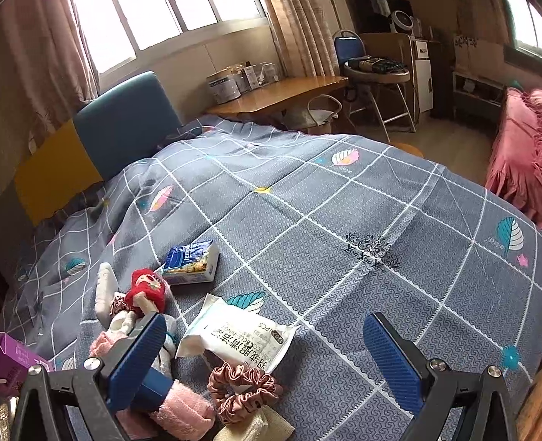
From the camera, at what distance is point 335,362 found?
0.585 ft

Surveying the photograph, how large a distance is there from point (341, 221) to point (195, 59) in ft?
4.005

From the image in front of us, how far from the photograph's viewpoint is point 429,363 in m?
0.059

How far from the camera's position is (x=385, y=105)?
1.527m

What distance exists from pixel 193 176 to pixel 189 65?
0.955 m

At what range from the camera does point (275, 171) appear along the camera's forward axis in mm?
441

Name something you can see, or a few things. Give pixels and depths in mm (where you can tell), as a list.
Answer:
- tissue pack [191,262]: 289 mm
- scrunchie [242,391]: 146 mm
- pink quilt [535,159]
- wipes pack [238,334]: 188 mm
- wooden desk [281,90]
- bedspread [342,221]: 307 mm

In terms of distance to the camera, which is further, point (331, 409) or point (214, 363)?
point (214, 363)

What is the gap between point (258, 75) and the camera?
113.9 centimetres

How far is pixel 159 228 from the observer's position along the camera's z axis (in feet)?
1.291

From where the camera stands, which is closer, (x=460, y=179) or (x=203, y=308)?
(x=203, y=308)

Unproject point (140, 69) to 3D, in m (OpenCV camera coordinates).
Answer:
(-0.645, -0.792, 0.882)

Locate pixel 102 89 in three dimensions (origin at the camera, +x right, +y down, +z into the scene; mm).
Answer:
(-809, -676, 806)

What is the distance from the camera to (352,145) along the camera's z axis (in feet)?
1.480

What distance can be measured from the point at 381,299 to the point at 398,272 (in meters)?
0.039

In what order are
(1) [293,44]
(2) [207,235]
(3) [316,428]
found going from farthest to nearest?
1. (1) [293,44]
2. (2) [207,235]
3. (3) [316,428]

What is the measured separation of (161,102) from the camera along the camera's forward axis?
781 millimetres

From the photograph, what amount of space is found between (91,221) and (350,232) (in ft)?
2.389
